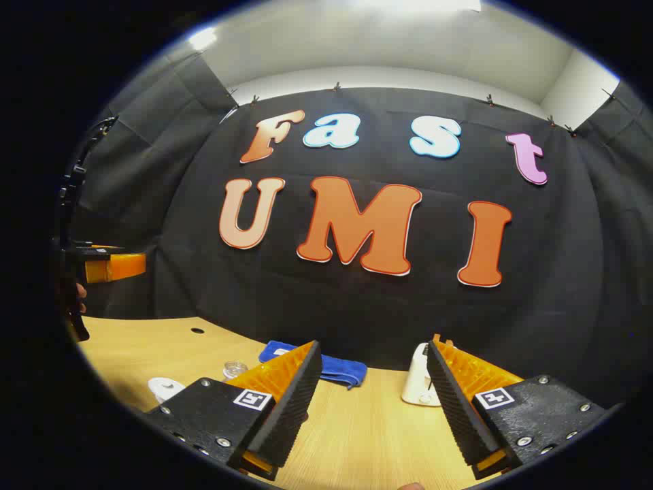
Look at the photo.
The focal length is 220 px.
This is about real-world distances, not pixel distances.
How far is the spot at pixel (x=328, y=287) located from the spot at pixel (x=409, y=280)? approx. 23.2cm
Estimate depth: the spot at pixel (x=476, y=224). approx. 50.8cm
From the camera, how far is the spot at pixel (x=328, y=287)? approx. 61.7cm
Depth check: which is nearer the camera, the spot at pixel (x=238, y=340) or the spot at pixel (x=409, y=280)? the spot at pixel (x=409, y=280)
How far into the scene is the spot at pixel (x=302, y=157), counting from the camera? approx. 73.7cm
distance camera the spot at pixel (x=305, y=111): approx. 80.4cm
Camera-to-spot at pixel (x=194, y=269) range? approx. 77.3cm
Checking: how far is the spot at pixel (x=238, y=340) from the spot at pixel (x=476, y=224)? approx. 87.3cm
